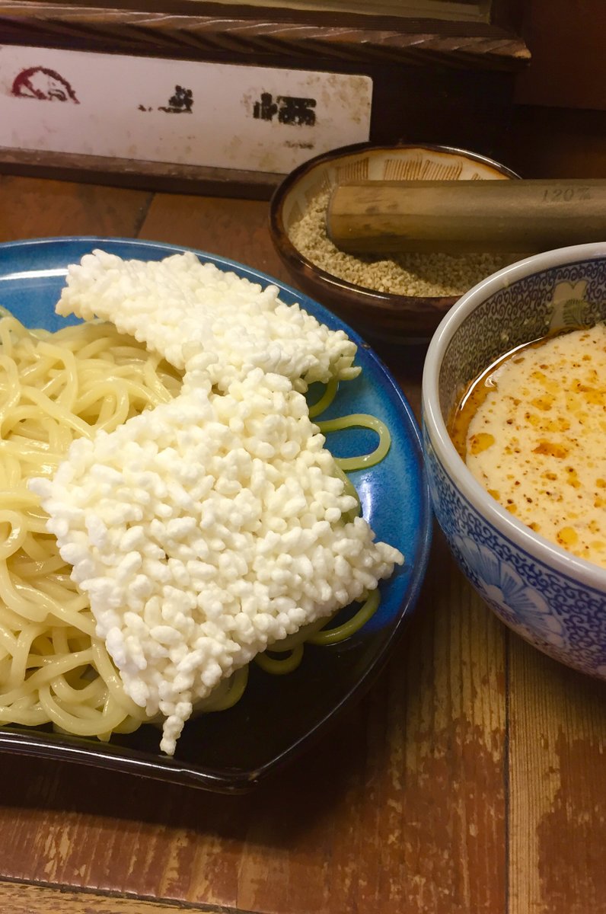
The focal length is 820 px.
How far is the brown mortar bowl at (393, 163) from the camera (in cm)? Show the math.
Edge pixels: (281, 261), (509, 261)
Actual size ≈ 10.1 cm
Size in the image = 509 - 281 = 228 px
Depth = focal length * actual size / size in the image = 820 * 10.1 / 228 = 36.3 cm
